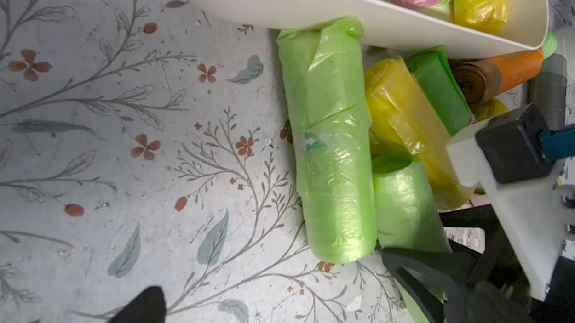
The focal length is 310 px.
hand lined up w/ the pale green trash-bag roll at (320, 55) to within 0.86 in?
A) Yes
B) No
B)
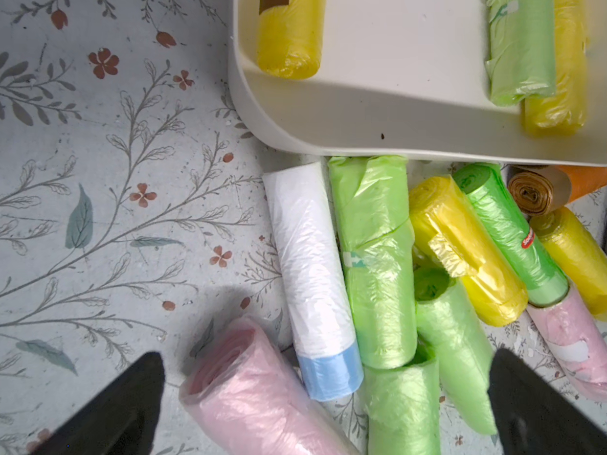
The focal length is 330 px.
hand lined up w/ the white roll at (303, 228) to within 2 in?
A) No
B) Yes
B)
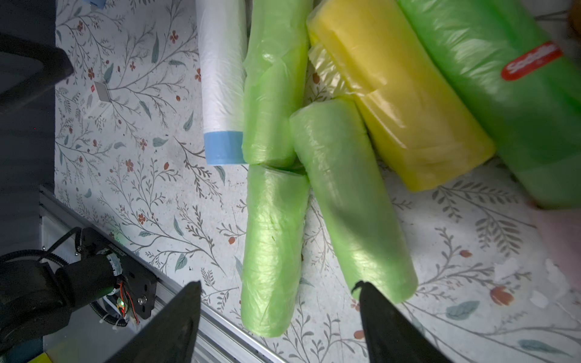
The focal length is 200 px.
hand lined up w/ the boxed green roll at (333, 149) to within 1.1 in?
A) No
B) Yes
A)
